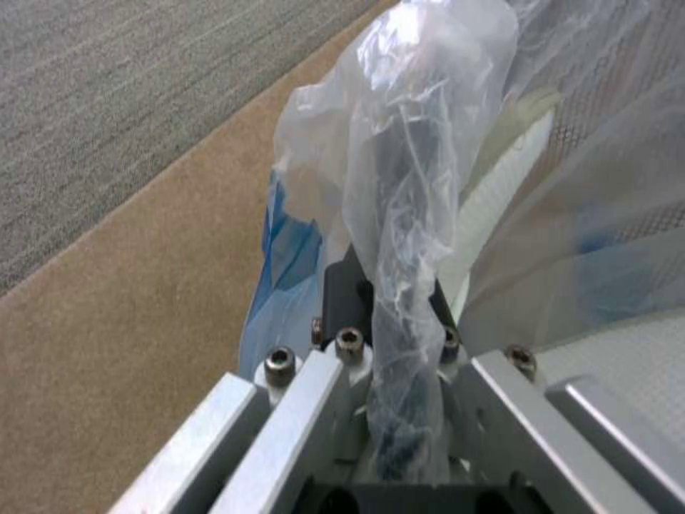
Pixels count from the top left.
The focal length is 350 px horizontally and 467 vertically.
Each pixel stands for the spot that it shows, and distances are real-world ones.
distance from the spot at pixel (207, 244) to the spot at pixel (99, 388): 17.8 cm
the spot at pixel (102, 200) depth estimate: 48.1 cm
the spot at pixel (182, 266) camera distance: 45.4 cm
